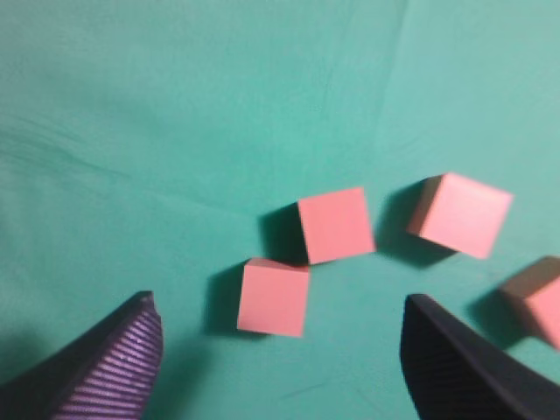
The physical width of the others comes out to 32 mm.
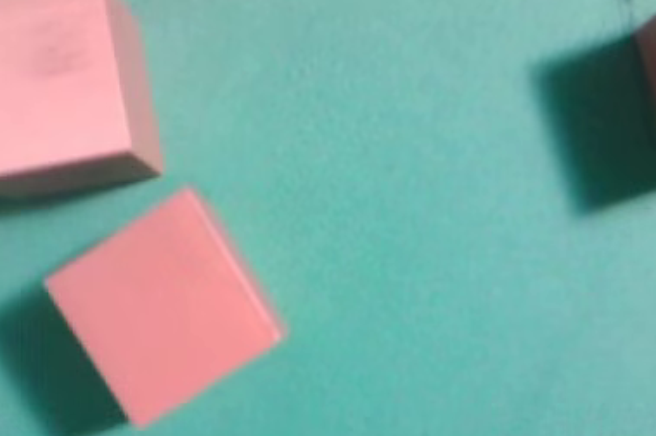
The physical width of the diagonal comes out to 31 mm.
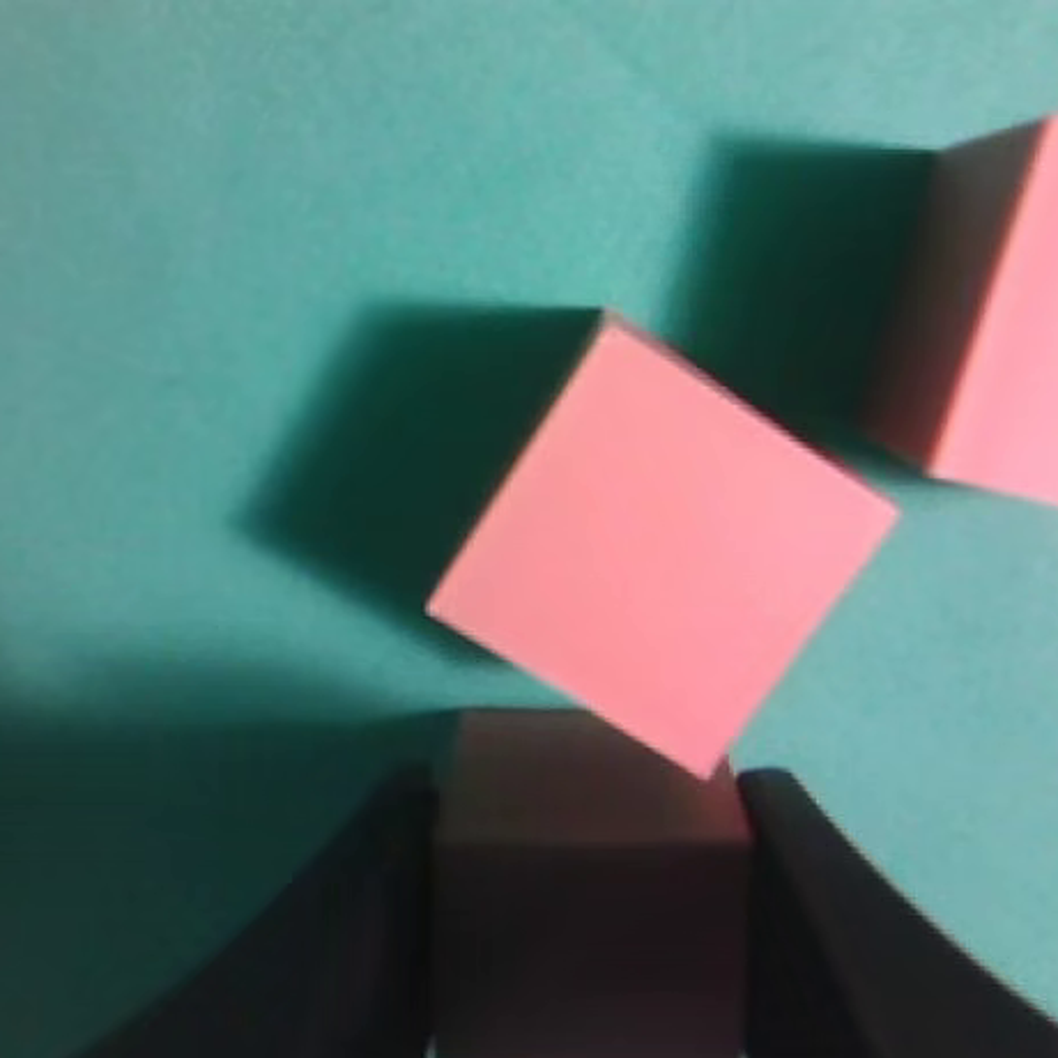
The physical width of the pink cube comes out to 30 mm.
